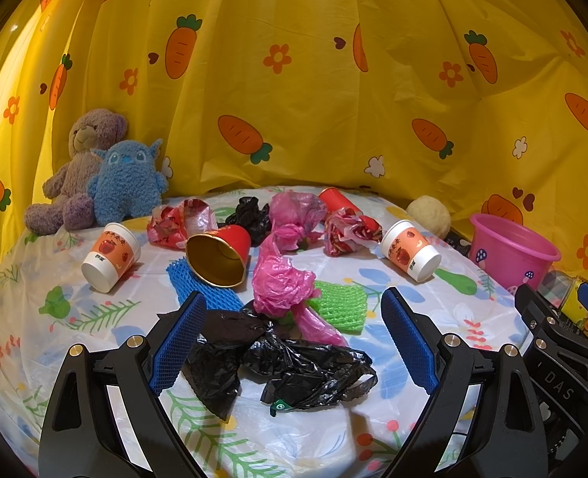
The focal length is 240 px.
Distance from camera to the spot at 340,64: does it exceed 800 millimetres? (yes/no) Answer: No
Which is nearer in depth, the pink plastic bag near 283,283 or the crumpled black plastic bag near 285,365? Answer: The crumpled black plastic bag
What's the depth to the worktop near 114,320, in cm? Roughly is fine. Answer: 21 centimetres
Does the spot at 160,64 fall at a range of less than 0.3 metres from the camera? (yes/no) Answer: No
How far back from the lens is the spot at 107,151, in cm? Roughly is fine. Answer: 41 centimetres
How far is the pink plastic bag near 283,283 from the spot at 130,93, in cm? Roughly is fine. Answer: 70 centimetres
